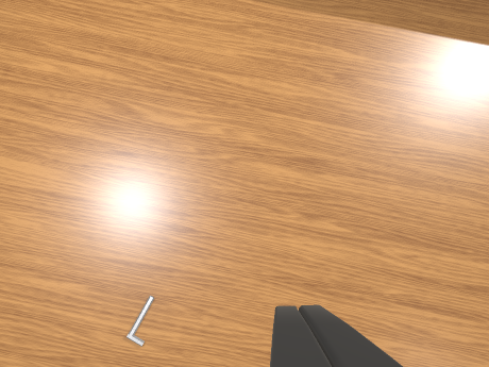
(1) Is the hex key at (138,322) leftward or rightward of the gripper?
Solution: left
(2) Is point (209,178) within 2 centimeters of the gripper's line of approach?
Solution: no
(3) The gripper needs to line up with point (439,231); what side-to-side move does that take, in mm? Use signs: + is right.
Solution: +197
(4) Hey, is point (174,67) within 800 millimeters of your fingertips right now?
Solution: yes
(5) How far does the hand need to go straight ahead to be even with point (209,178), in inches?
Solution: 11.8
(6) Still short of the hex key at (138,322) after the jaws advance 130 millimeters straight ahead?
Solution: yes
